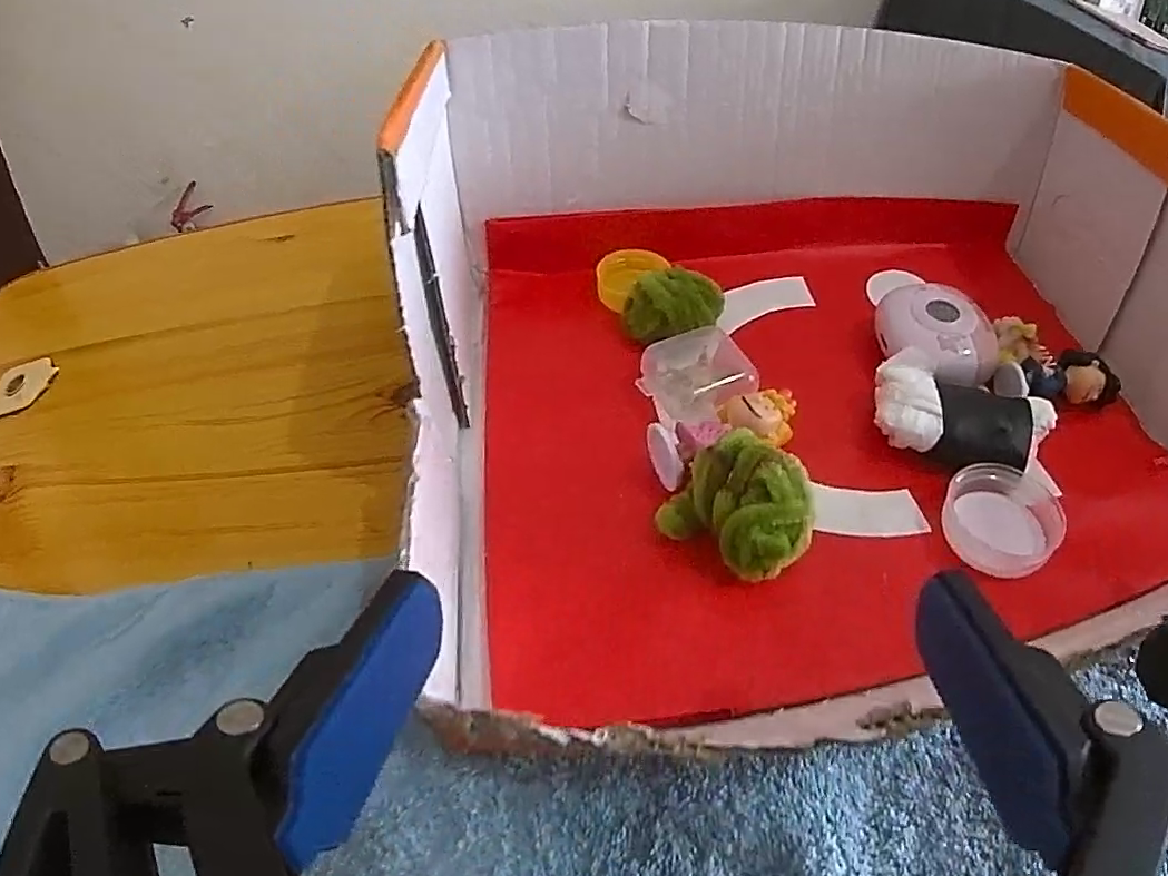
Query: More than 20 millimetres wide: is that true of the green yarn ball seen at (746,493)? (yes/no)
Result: Yes
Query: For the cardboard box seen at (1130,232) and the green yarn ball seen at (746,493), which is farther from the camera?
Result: The cardboard box
